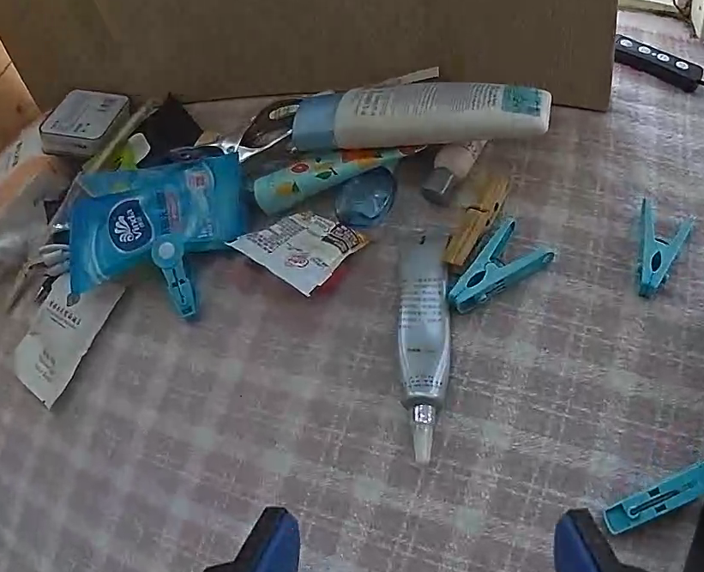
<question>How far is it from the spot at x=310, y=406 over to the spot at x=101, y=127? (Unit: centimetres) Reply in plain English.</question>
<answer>The distance of the spot at x=310, y=406 from the spot at x=101, y=127 is about 31.0 centimetres.</answer>
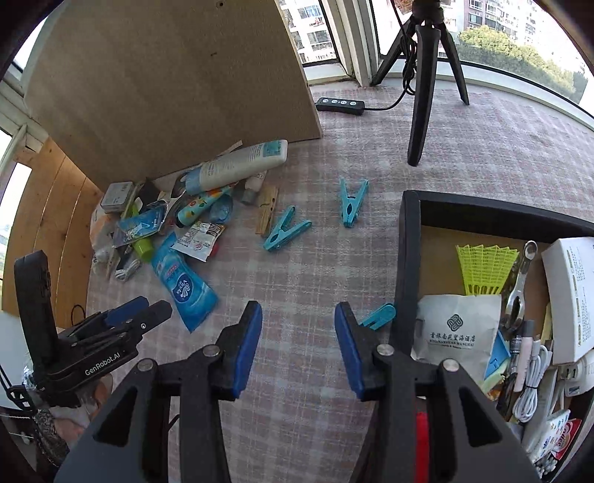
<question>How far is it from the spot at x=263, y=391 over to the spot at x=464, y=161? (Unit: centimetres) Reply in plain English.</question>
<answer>The distance of the spot at x=263, y=391 from the spot at x=464, y=161 is about 34.2 centimetres.</answer>
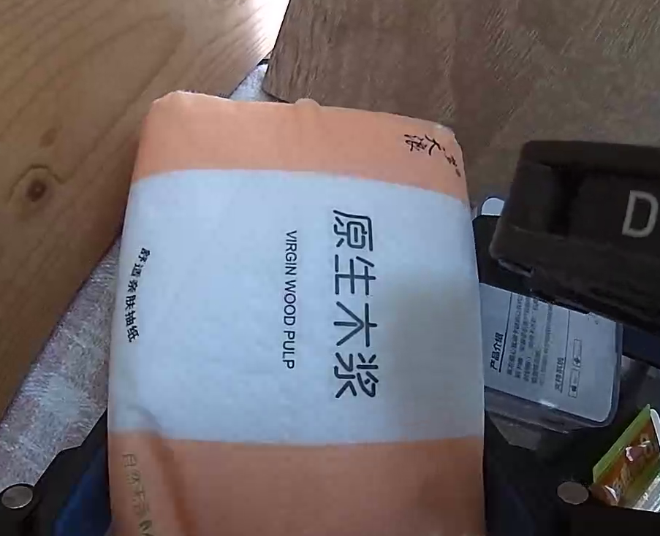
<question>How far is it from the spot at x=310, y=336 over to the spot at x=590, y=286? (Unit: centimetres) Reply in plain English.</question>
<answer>The distance of the spot at x=310, y=336 from the spot at x=590, y=286 is about 5.4 centimetres.</answer>
